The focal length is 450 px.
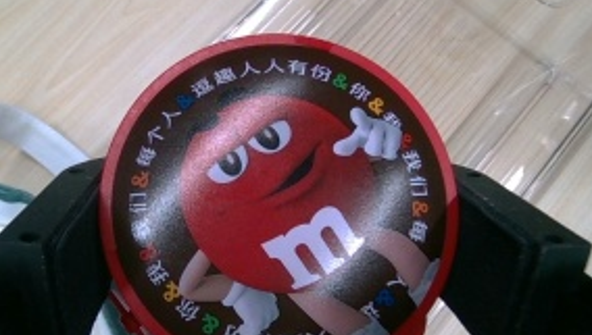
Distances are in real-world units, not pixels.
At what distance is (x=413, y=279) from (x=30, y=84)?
11.40 inches

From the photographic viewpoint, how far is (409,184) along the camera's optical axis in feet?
0.29

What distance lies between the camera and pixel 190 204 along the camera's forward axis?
82 mm

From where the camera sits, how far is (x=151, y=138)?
84 millimetres

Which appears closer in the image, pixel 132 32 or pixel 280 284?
pixel 280 284

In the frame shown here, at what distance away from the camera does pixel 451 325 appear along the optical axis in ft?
0.91

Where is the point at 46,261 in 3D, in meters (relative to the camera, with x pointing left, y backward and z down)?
(0.038, -0.064, 0.014)

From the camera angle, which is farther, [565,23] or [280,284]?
[565,23]

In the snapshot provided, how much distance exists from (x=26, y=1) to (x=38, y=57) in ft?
0.15

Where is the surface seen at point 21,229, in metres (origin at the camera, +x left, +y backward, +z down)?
(0.044, -0.067, 0.010)

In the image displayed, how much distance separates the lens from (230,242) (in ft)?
0.27

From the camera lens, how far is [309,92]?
8.8 cm

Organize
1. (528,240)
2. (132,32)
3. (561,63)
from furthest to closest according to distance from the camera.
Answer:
1. (561,63)
2. (132,32)
3. (528,240)

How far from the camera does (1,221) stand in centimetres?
20.7

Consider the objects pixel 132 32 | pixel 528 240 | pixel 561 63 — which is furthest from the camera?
pixel 561 63

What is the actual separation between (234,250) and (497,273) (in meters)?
0.05

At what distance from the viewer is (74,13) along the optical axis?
29.9cm

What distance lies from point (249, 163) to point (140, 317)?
3.4cm

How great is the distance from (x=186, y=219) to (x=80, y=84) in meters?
0.25

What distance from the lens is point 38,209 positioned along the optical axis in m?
0.07

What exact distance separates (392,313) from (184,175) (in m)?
0.05

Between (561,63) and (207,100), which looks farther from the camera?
(561,63)

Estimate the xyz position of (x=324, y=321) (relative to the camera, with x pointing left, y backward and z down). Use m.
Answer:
(-0.005, -0.082, 0.028)
